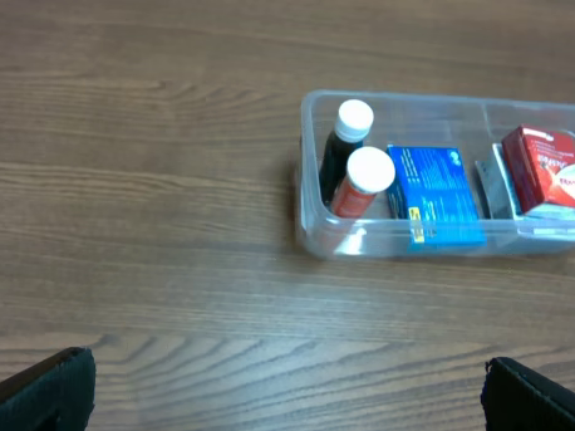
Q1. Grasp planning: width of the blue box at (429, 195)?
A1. 8.0 centimetres

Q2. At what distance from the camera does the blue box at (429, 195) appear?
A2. 40.2 centimetres

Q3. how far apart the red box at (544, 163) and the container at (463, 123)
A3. 8.4 centimetres

